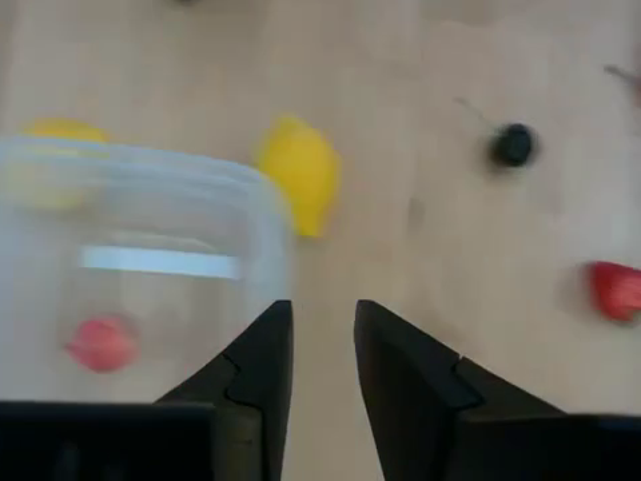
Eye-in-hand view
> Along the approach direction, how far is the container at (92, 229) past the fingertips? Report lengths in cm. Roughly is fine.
12 cm ahead.
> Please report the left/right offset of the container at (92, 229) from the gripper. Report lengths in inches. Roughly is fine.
Close to 4 in left.
